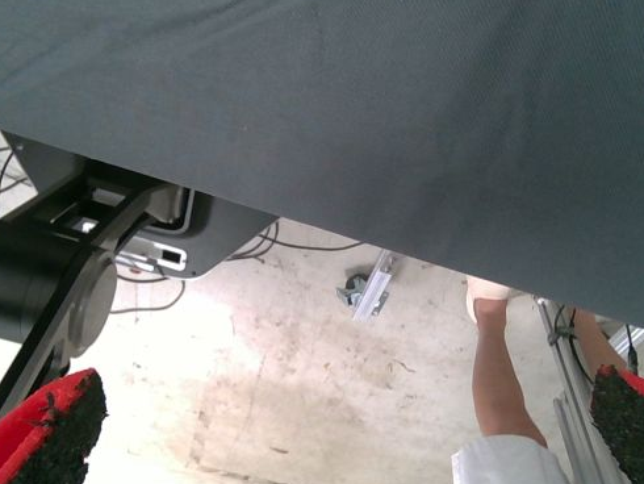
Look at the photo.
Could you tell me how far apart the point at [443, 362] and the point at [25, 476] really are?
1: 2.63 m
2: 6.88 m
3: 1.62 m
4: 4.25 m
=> 3
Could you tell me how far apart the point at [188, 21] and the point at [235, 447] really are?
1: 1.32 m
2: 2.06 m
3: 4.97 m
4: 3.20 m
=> 2
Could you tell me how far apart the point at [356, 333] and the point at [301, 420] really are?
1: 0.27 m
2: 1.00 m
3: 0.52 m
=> 3
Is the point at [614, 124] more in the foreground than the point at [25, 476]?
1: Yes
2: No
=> 2
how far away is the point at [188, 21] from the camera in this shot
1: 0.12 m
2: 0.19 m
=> 2
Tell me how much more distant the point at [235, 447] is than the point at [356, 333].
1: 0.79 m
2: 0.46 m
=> 2
